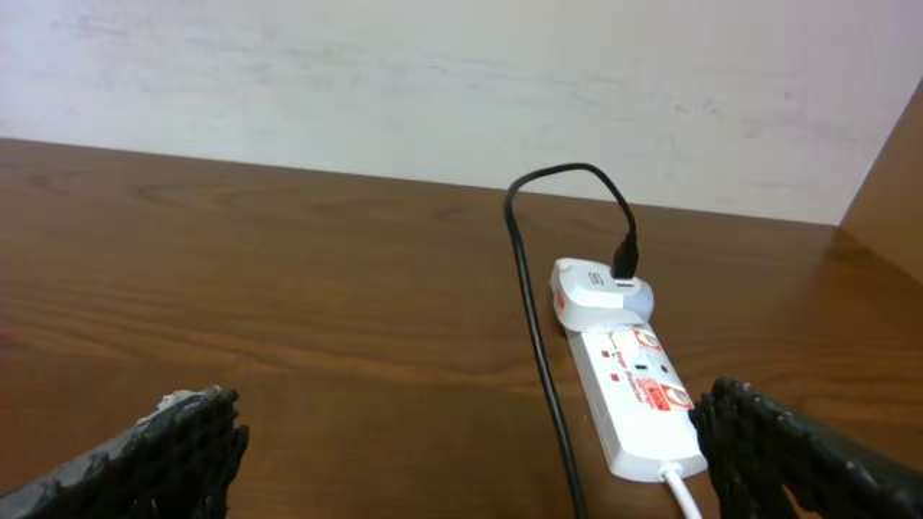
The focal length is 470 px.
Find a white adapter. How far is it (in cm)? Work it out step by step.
Pixel: (603, 304)
Opposite edges: (591, 261), (665, 480)
Size in the image = √((665 - 591)² + (480 - 261)²) = 231 px
Physical size ≈ 15.8 cm
Depth = focal length × physical size / size in the image = 470 × 15.8 / 231 = 32.1 cm
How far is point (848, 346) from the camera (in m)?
0.423
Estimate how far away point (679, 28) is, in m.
0.533
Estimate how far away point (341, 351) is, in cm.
33.5
